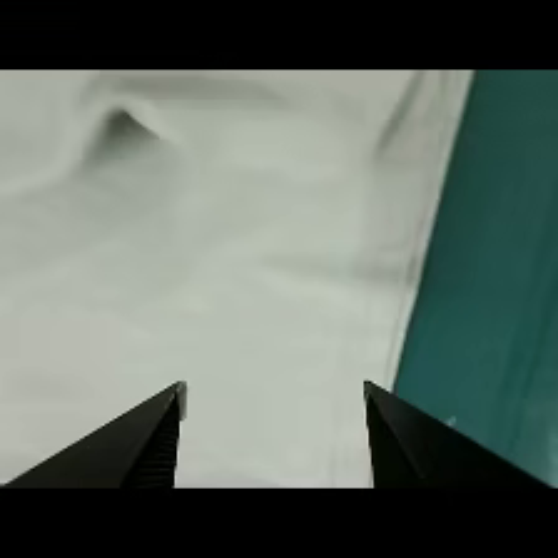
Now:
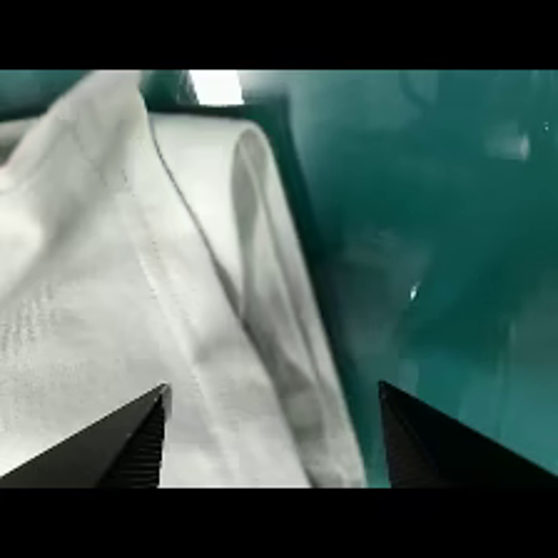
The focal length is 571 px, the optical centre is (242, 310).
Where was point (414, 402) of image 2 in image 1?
on the gripper
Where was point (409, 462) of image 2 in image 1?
on the gripper
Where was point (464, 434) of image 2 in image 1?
on the gripper
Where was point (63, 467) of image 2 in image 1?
on the gripper
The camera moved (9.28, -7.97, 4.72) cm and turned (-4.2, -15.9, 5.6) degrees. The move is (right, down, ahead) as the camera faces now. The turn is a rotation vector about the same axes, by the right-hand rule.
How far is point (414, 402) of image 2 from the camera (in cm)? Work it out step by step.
Same point in image 1: it moves with the camera, so can't triangulate
Depth by eye ≈ 14.7 cm
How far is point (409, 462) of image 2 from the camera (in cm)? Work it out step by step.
Same point in image 1: it moves with the camera, so can't triangulate
Depth by eye ≈ 14.2 cm
